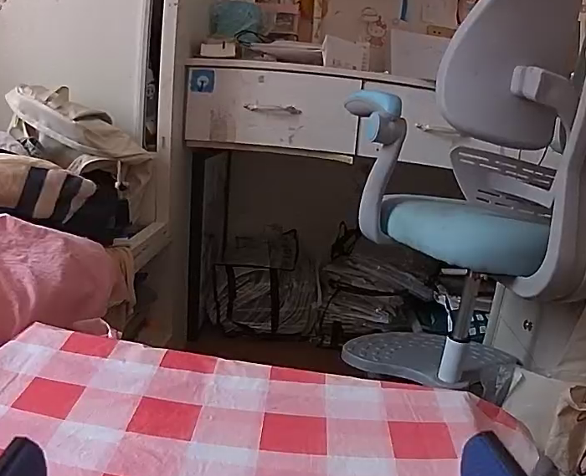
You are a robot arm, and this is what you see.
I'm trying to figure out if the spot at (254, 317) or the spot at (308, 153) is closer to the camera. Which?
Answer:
spot at (308, 153)
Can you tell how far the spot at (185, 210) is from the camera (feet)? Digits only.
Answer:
4.3
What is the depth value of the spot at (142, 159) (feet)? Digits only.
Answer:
3.6
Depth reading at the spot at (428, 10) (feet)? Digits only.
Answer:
5.1
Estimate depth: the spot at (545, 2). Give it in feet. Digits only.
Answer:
2.0
